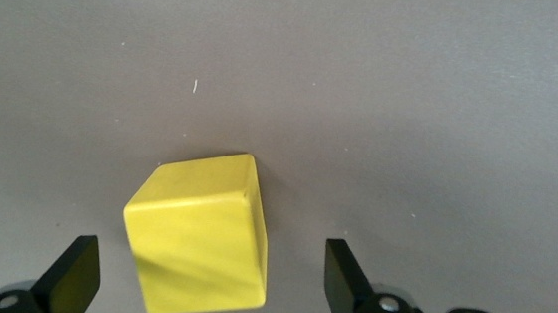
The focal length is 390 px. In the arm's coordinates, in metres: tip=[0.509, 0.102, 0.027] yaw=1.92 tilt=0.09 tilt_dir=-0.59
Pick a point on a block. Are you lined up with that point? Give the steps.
Block: pixel (201, 235)
Spot straight below the gripper: (215, 248)
Offset right in the picture ≈ -0.002 m
Offset up in the picture ≈ 0.016 m
Picture right, in the arm's axes = (cos(yaw), sin(yaw)) = (cos(1.92), sin(1.92)) = (-0.342, 0.940)
Picture up, in the arm's axes = (-sin(yaw), cos(yaw)) = (-0.940, -0.342)
Move = offset right × picture right + offset up × picture up = -0.002 × (-0.342, 0.940) + 0.016 × (-0.940, -0.342) = (-0.014, -0.007) m
Target = tip + move = (0.509, 0.102) + (-0.014, -0.007) = (0.495, 0.095) m
Distance to move = √((-0.014)² + (-0.007)²) = 0.016 m
Lined up (within 0.02 m)? 0.016 < 0.02, so yes
